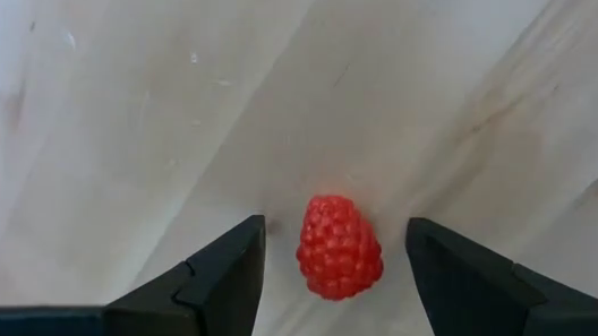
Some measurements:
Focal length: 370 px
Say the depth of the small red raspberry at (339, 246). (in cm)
approximately 9.8 cm
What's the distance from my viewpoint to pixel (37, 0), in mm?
approximately 96 mm
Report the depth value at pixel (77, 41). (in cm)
approximately 9.8 cm
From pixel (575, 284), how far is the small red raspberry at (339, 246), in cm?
approximately 7.2 cm
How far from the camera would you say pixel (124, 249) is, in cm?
approximately 11.4 cm
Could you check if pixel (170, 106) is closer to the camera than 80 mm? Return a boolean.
false
